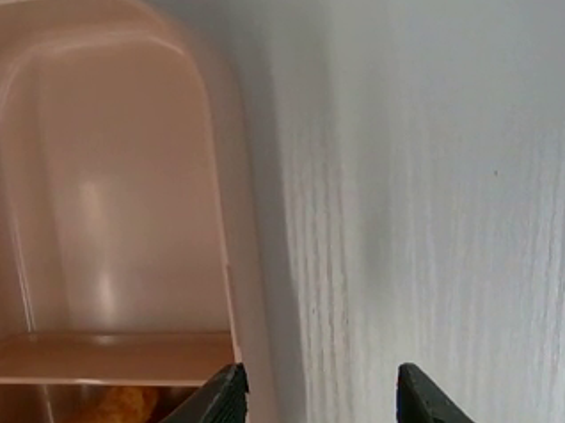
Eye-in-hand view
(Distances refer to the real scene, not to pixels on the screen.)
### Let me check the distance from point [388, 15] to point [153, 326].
13.4cm

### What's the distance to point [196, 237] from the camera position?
24.6cm

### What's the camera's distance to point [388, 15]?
22.6cm

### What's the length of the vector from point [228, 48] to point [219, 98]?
3.0cm

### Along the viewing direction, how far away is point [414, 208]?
23.1cm

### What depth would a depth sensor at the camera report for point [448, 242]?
23.0cm

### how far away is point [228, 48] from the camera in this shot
23.9cm

